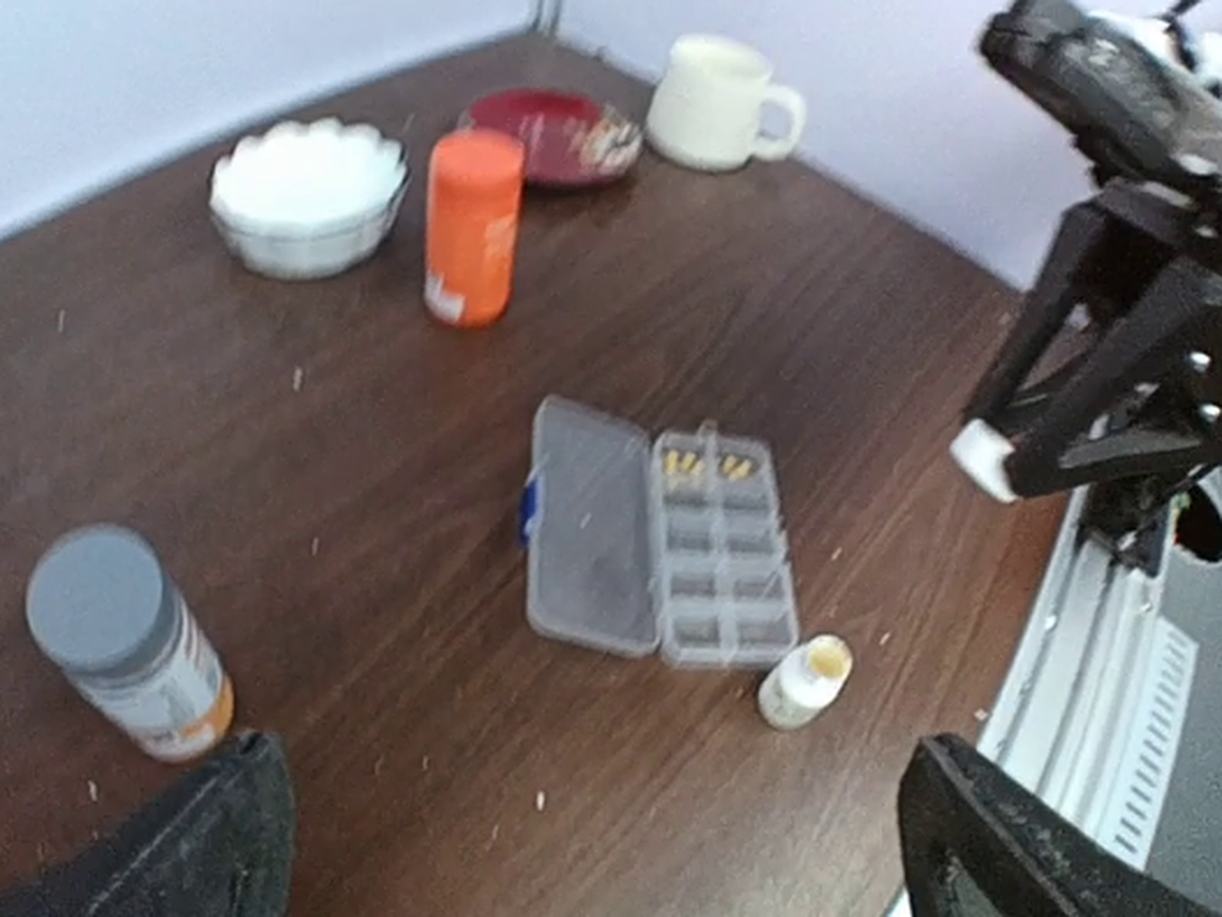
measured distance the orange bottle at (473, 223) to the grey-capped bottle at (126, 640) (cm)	28.8
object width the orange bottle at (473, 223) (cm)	5.2
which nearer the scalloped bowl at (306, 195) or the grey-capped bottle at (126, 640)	grey-capped bottle
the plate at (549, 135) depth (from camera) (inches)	25.5
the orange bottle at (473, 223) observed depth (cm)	42.5
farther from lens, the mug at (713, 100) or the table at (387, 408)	mug
